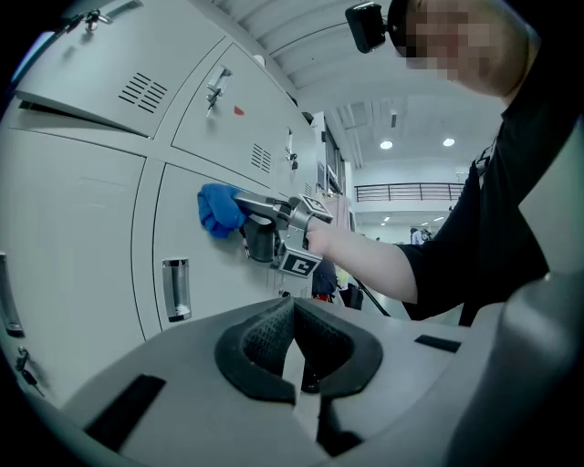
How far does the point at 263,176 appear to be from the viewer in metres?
0.348

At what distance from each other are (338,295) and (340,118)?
15.907 ft

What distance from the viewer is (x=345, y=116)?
3345mm

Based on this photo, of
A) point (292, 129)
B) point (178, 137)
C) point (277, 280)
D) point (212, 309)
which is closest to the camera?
point (178, 137)

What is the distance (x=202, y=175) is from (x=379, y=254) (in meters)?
0.348

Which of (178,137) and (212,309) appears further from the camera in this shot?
(212,309)

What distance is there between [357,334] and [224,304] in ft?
0.908

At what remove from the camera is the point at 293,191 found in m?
0.482

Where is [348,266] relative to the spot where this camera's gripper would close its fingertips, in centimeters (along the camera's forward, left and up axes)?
(12.7, -9.3, -0.9)

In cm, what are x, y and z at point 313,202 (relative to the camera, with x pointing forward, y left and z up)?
(27.4, -4.2, 6.0)

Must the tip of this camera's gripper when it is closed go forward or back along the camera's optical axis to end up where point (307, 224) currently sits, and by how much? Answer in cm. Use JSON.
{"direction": "forward", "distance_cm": 11.7}

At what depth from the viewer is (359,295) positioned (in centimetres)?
155.3

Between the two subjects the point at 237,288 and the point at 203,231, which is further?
the point at 237,288

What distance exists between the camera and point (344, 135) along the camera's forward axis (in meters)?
3.931

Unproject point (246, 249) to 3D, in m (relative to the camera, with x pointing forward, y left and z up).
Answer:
(0.243, 0.083, -0.031)

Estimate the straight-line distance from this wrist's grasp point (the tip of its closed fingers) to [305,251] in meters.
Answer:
0.087

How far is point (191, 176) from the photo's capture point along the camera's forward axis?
0.632ft

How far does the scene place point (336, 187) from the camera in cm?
357.0

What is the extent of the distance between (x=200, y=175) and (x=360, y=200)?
6.035m

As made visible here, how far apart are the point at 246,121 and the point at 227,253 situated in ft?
1.057

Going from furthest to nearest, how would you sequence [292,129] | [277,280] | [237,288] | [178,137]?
[292,129]
[277,280]
[237,288]
[178,137]

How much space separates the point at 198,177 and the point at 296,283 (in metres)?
0.452

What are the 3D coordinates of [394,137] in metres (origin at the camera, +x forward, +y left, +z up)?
(3.680, -3.653, 3.426)

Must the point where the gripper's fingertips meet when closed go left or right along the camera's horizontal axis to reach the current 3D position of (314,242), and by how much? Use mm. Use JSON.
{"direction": "right", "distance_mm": 27}

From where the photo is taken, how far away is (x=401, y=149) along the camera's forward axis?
403.9cm

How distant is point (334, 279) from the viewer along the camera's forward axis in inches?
41.15
